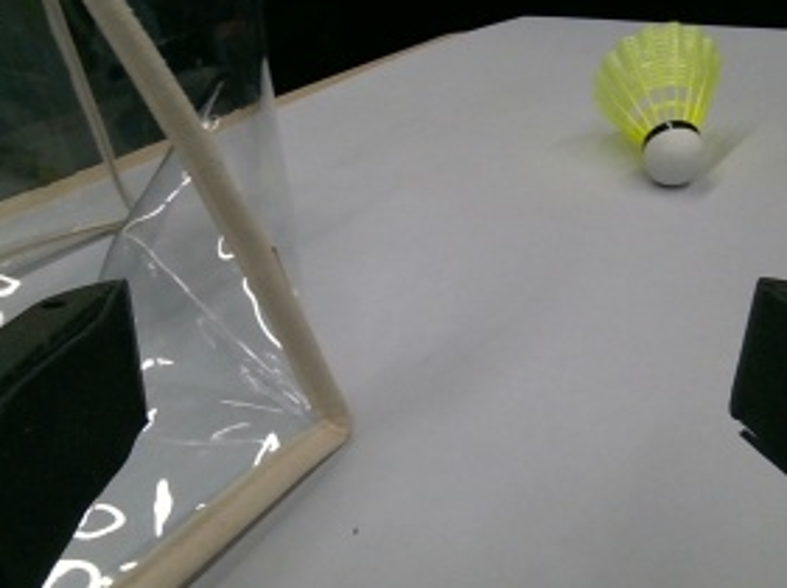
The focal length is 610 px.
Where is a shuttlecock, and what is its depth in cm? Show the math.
Pixel: (656, 77)
Endpoints: (595, 92), (706, 110)
Apparent span = sqrt((706 - 595)^2 + (110 - 92)^2) = 112 px
Real span ≈ 5.8 cm
Distance = focal length * real span / apparent span = 610 * 5.8 / 112 = 31.6 cm
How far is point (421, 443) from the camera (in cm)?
18.2
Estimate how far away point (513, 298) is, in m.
0.236
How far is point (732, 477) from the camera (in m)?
0.160
